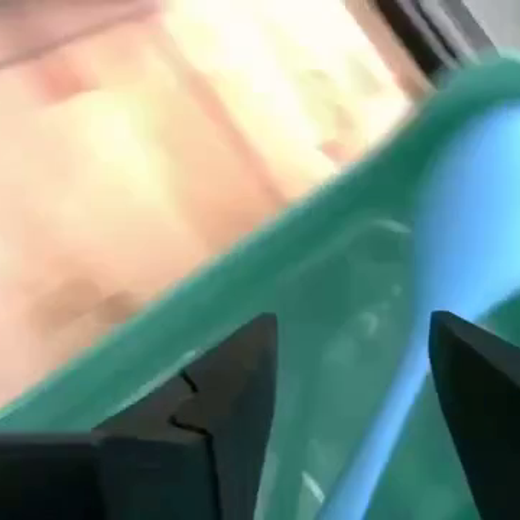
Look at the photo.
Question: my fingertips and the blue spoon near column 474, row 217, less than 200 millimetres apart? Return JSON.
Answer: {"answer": true}

